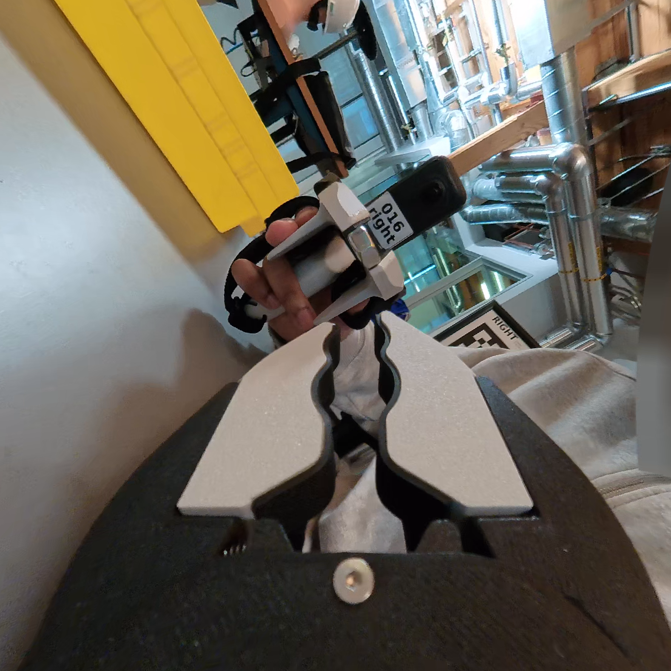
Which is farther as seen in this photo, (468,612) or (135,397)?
(135,397)

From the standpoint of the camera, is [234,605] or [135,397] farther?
[135,397]

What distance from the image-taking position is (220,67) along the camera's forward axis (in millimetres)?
330

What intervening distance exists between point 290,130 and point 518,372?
248.8 cm

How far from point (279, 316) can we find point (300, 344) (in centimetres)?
16.3

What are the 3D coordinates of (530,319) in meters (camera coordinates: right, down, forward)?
(1.919, -0.147, 3.206)

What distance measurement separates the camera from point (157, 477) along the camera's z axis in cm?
7.1

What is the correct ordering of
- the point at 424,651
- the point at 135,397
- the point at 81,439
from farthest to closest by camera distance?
the point at 135,397 > the point at 81,439 > the point at 424,651

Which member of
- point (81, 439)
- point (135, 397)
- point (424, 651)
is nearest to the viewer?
point (424, 651)

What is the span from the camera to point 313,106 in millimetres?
1515

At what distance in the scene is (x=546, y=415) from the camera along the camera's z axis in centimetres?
32.7

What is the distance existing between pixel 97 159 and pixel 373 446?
0.379 m

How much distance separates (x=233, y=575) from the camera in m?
0.051

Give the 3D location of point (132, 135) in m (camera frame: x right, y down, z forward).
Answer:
(-0.174, -0.172, 0.318)

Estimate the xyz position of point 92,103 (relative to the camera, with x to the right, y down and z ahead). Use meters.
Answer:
(-0.178, -0.170, 0.275)

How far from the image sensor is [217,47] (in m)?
0.323

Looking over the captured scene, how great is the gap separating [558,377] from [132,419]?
0.380 metres

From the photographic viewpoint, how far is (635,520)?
0.223 metres

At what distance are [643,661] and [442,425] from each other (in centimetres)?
4.6

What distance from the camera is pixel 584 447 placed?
284 millimetres

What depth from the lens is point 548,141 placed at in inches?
115.83
